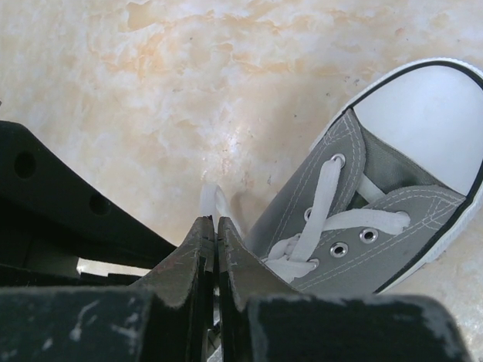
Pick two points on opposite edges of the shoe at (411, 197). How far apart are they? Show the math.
Real span: about 8.8 cm
Edges: (323, 131), (459, 233)
Apparent span = sqrt((459 - 323)^2 + (233 - 131)^2) = 170 px
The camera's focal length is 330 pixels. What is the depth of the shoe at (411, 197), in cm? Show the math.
Distance = focal length * real span / apparent span = 330 * 8.8 / 170 = 17.1 cm
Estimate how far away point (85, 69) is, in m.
0.341
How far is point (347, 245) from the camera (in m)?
0.171
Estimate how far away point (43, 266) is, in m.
0.128
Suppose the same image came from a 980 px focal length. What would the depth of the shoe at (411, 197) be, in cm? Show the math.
Distance = focal length * real span / apparent span = 980 * 8.8 / 170 = 50.7 cm
